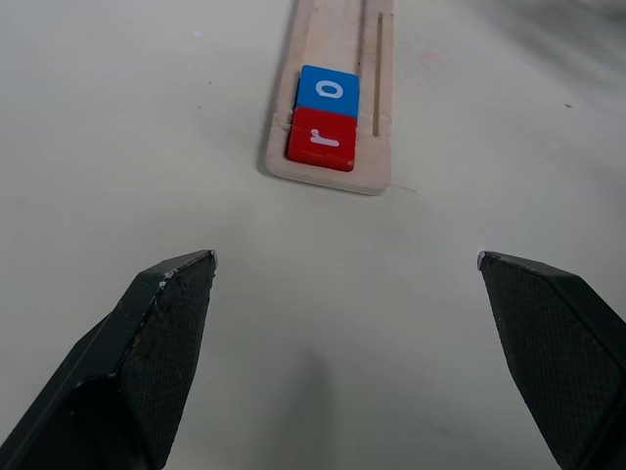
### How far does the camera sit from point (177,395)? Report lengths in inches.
3.0 in

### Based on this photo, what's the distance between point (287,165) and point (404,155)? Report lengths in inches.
2.3 in

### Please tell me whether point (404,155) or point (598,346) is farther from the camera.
Point (404,155)

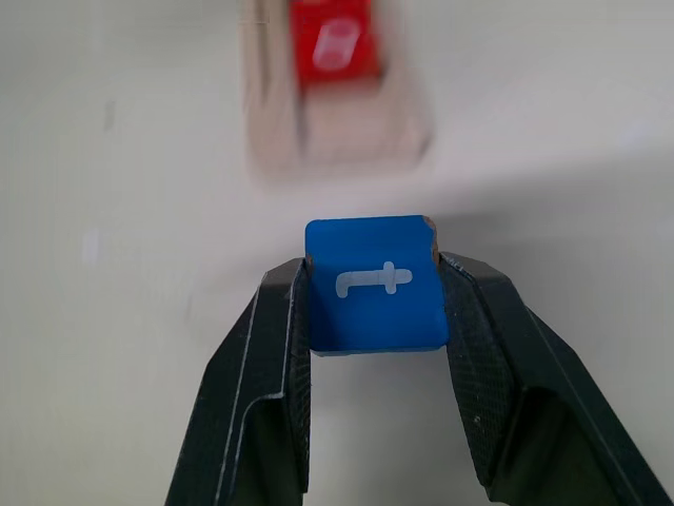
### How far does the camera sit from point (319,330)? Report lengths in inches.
3.6 in

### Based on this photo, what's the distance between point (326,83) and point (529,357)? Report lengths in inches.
4.9 in

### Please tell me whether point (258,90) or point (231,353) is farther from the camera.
Point (258,90)

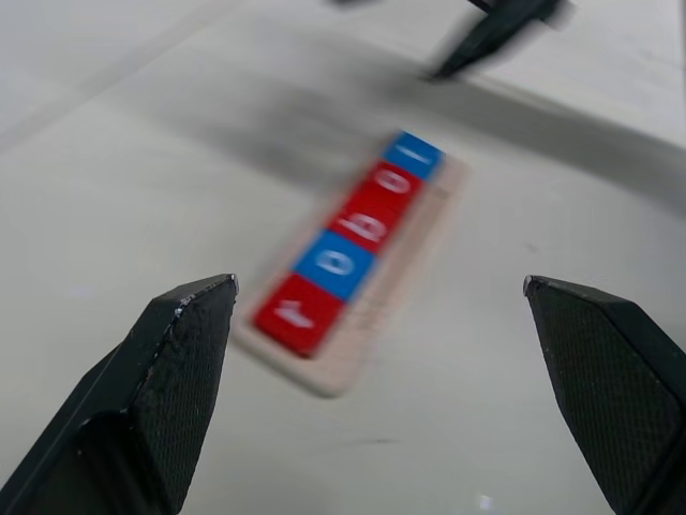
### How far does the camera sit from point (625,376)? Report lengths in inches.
2.6 in

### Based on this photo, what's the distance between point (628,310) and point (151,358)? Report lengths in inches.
3.1 in

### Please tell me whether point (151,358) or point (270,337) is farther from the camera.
Point (270,337)

